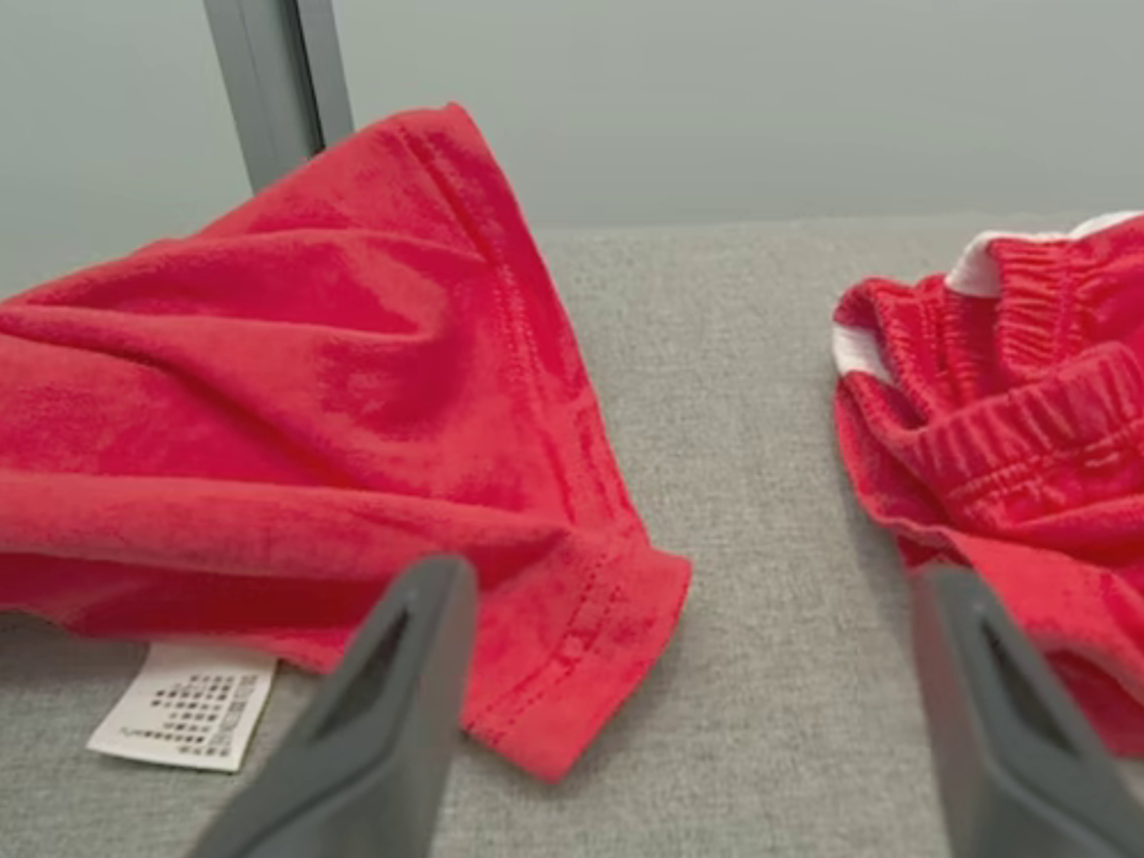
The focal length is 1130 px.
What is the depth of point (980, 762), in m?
0.086
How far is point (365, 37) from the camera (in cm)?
60.6
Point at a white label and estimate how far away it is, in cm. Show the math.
Location: (186, 714)
Endpoints: (123, 695), (259, 714)
Span in the image = √((259 - 123)² + (714 - 695)²) = 137 px
Physical span ≈ 2.6 cm
Depth = focal length · physical span / span in the image = 1130 · 2.6 / 137 = 21.4 cm
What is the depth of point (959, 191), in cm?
67.0
